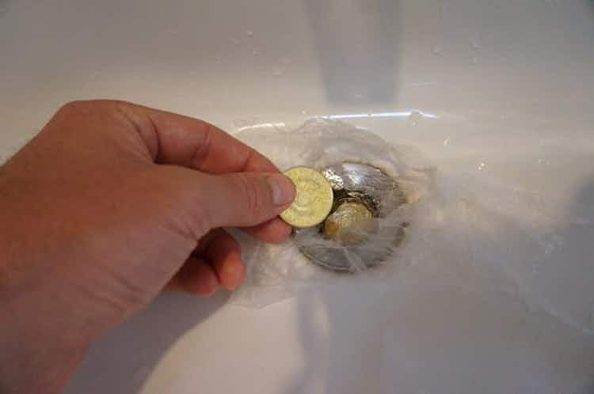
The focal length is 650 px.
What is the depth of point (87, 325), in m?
0.214
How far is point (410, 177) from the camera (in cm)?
28.8
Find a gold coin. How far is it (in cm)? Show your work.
Location: (308, 198)
Opposite edges: (306, 226), (310, 168)
Apparent span = √((310 - 306)² + (226 - 168)²) = 58 px
True span ≈ 2.4 cm
Depth = focal length · true span / apparent span = 650 · 2.4 / 58 = 26.9 cm
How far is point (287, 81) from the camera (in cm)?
28.8
